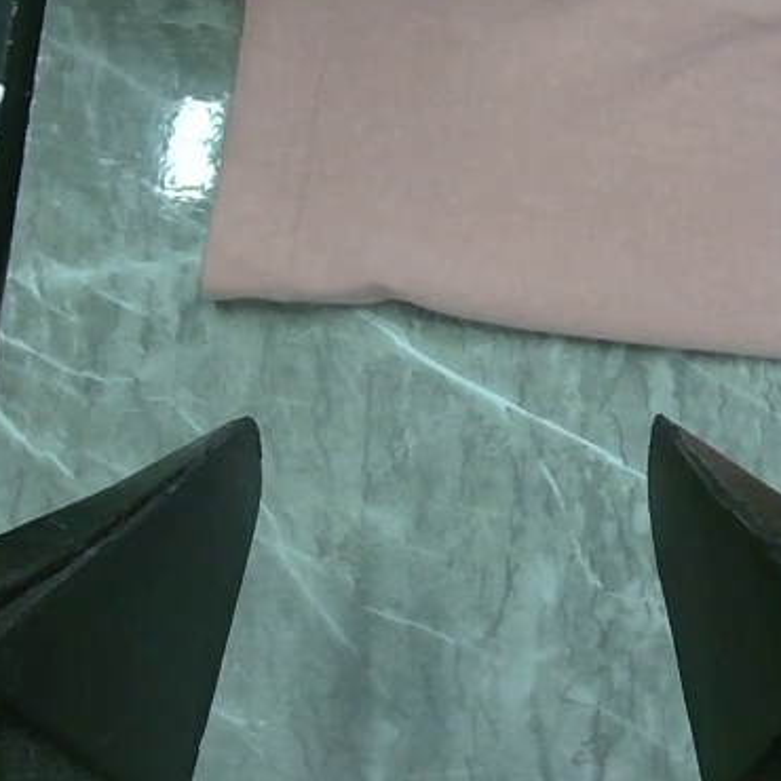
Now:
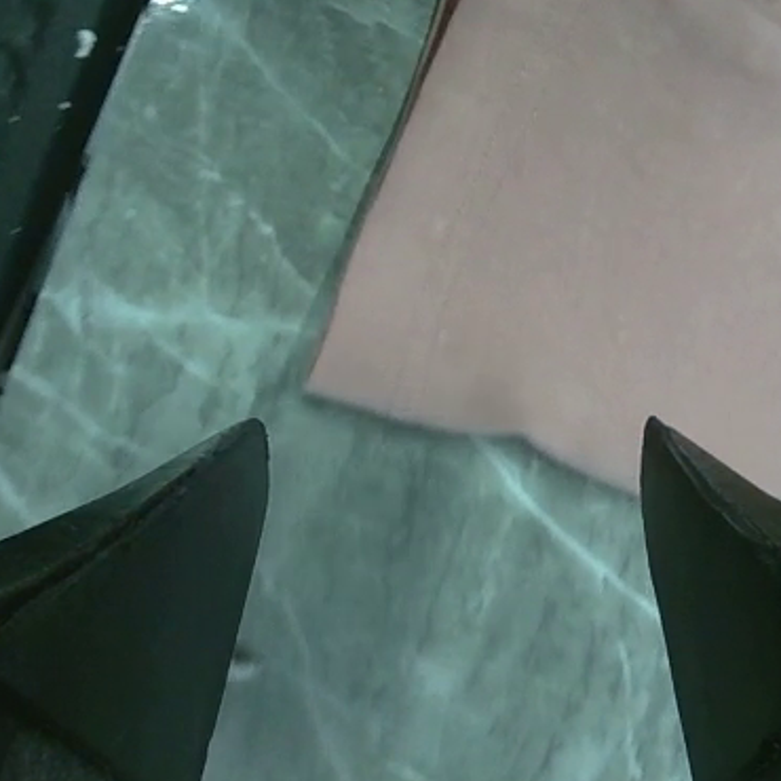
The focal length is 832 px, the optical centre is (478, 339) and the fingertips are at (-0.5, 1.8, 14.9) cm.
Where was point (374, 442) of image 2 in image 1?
[280, 333]
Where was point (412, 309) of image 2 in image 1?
[274, 219]
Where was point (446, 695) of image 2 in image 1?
[401, 537]
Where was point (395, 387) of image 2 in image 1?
[275, 278]
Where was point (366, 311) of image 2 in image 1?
[238, 228]
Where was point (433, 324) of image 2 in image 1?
[293, 226]
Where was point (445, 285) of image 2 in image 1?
[294, 195]
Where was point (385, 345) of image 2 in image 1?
[260, 250]
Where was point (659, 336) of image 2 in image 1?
[482, 196]
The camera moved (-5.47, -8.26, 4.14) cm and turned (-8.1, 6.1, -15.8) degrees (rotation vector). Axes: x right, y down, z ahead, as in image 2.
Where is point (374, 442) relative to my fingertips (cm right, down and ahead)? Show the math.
Same point in image 1: (280, 333)
Lens distortion: small
Corrected for the turn = (280, 333) rotated by (8.1, -6.1, 15.8) degrees = (207, 145)
Shift in y = 145 - 442 = -297 px
Pixels from centre = 145 - 339 = -194 px
Depth = (focal length × move down - pixels from centre × move ahead) / shift = (832 × (-8.26) - (-194) × 4.14) / (-297) = (-6872.32 - (-803.16)) / (-297) = -6069.16 / (-297) = 20.4 cm
Right of the camera = (x - centre x) × depth / focal length = (374 - 478) × 20.4 / 832 = -2.5 cm
Down from the camera = (y - centre y) × depth / focal length = (442 - 339) × 20.4 / 832 = 2.5 cm
From the fingertips = (right, down, depth) - fingertips = (-2.5, 2.5, 20.4) - (-0.5, 1.8, 14.9) = (-2.0, 0.7, 5.5) cm
Between the fingers? no
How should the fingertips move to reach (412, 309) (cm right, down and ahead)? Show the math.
Same point in image 1: (274, 219)
Lens distortion: small
Corrected for the turn = (274, 219) rotated by (8.1, -6.1, 15.8) degrees = (229, 23)
Shift in y = 23 - 309 = -286 px
Pixels from centre = 23 - 339 = -316 px
Depth = (focal length × move down - pixels from centre × move ahead) / shift = (832 × (-8.26) - (-316) × 4.14) / (-286) = (-6872.32 - (-1308.24)) / (-286) = -5564.08 / (-286) = 19.5 cm
Right of the camera = (x - centre x) × depth / focal length = (412 - 478) × 19.5 / 832 = -1.5 cm
Down from the camera = (y - centre y) × depth / focal length = (309 - 339) × 19.5 / 832 = -0.7 cm
From the fingertips = (right, down, depth) - fingertips = (-1.5, -0.7, 19.5) - (-0.5, 1.8, 14.9) = (-1.0, -2.5, 4.6) cm
Between the fingers? no
